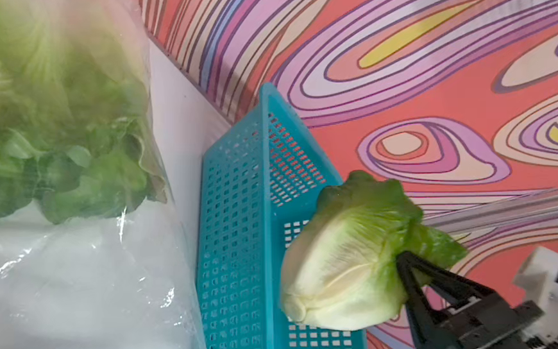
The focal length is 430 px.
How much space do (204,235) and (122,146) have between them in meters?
0.228

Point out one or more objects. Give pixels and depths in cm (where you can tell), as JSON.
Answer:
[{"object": "teal basket", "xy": [236, 251], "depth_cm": 42.9}, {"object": "clear zip-top bag", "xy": [2, 106]}]

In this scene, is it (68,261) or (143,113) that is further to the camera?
(68,261)

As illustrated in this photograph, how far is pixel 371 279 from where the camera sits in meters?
0.424

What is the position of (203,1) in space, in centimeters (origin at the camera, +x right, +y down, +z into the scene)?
(-9.4, -19.0, 53.1)

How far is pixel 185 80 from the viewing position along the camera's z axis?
0.549m

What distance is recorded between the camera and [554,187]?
920 millimetres

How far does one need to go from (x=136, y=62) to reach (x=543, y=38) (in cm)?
53.8

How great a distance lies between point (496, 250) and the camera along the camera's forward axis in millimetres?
925

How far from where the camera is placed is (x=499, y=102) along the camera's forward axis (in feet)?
2.401

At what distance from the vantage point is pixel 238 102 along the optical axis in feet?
2.184

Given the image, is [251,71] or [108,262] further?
[251,71]

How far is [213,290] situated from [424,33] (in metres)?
0.400

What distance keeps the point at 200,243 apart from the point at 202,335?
9.8cm

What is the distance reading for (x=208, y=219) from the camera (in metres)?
0.479

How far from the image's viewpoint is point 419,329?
0.424 metres

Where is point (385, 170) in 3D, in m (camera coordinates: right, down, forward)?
(0.170, -0.001, 0.838)

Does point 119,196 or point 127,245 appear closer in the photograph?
point 119,196
